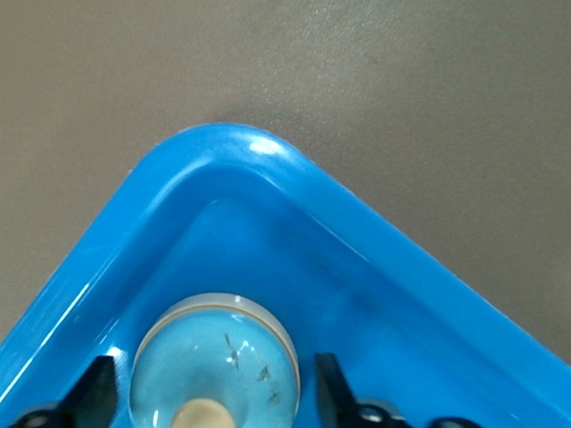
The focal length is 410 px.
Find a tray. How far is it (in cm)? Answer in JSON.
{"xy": [250, 170], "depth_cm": 13.1}
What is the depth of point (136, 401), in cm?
13.5
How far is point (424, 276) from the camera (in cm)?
13.1
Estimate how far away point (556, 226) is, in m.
0.160
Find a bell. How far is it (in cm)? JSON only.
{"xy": [216, 379], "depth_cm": 12.9}
